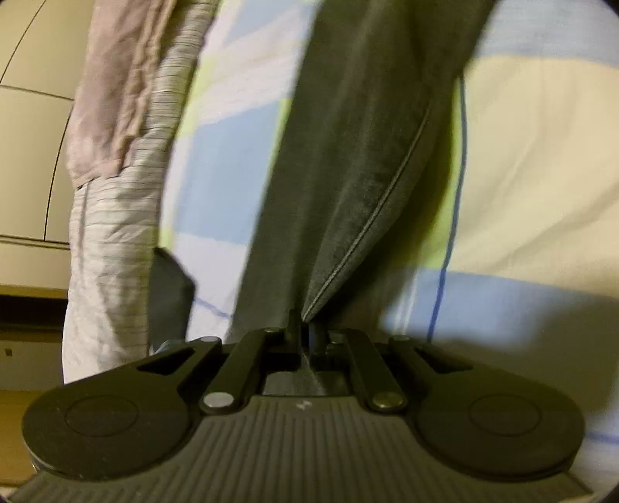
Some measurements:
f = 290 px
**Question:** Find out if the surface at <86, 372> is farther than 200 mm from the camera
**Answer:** Yes

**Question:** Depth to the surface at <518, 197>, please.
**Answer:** 98 mm

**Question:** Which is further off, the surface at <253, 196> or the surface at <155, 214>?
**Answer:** The surface at <155, 214>

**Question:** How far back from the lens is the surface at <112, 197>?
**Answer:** 358 mm

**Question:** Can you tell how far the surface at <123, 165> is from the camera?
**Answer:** 364 mm

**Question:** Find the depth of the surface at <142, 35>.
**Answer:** 326 mm

